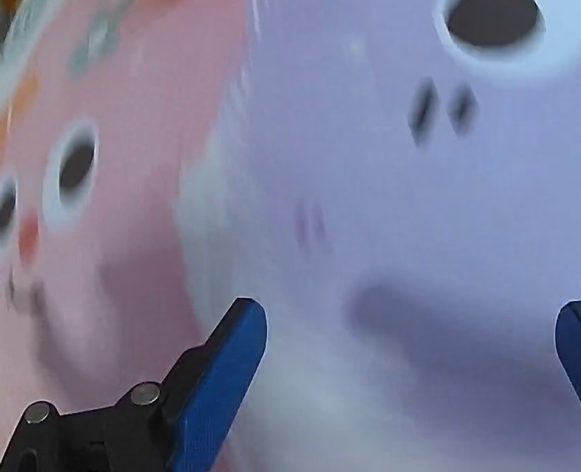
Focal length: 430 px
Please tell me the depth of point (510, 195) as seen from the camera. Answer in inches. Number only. 5.5
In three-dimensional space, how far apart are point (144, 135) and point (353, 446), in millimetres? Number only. 194
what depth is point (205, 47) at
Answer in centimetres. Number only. 22.8
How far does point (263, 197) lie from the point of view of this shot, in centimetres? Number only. 18.8
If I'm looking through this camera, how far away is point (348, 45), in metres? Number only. 0.184
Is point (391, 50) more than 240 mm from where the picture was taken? No.
